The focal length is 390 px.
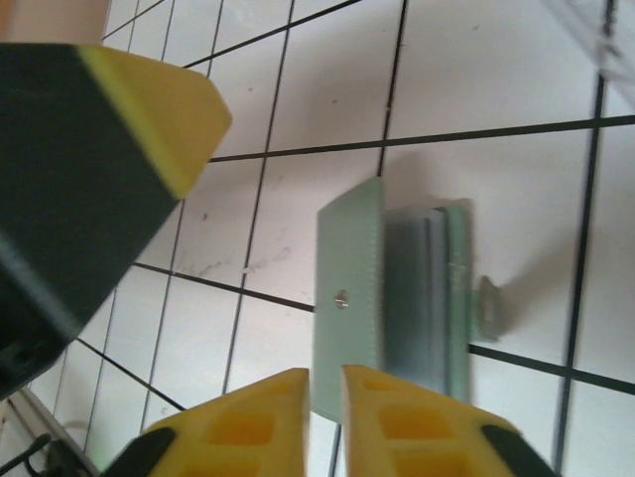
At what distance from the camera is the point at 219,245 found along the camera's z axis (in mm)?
305

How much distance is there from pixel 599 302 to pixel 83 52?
7.06 inches

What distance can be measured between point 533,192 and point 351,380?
0.133 metres

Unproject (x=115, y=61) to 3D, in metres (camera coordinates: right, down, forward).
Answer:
(-0.041, -0.037, 0.080)

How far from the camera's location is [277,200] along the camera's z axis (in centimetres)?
27.1

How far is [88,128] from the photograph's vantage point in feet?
0.251

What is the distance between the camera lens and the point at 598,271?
149 millimetres

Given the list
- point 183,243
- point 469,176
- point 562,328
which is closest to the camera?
point 562,328

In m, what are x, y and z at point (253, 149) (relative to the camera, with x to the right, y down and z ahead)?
(-0.048, -0.070, 0.297)

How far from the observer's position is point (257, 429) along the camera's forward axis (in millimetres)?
71

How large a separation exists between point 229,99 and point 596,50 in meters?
0.256

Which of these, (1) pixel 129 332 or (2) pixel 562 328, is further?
(1) pixel 129 332

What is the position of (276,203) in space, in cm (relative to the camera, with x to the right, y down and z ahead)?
(-2.8, -2.7, 27.2)

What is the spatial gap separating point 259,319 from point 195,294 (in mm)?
78

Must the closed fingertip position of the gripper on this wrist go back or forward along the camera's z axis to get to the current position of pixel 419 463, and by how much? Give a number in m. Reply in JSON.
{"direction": "back", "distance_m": 0.036}

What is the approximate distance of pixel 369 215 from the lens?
0.172m

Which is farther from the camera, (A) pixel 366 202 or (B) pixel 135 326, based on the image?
(B) pixel 135 326

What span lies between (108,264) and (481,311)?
0.151 meters

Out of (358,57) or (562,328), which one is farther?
(358,57)

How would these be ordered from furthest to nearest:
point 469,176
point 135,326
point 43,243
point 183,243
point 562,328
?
point 135,326
point 183,243
point 469,176
point 562,328
point 43,243

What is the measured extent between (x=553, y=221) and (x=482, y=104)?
66 mm

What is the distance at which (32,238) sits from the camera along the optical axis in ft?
0.239

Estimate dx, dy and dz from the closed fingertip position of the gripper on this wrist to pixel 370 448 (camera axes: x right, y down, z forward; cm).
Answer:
(0.6, -0.4, -3.6)

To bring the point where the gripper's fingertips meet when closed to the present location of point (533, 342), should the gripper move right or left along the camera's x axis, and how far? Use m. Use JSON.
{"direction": "right", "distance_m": 0.087}

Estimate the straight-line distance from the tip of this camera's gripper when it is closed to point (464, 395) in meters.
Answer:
0.105

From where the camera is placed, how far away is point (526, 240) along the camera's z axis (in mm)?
167

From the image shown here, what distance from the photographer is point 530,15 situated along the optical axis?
0.592ft
